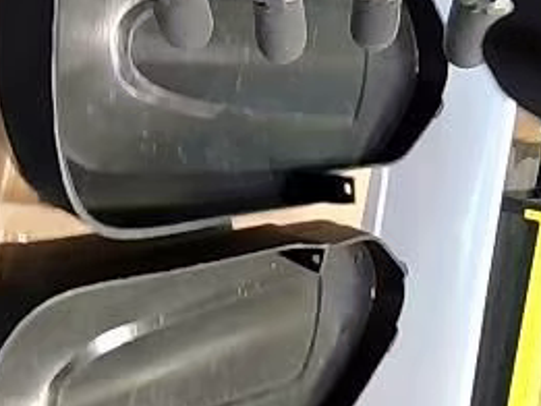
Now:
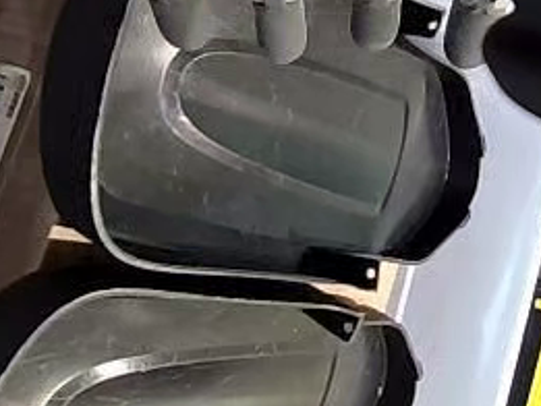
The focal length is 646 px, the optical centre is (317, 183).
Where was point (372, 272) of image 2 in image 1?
[348, 187]
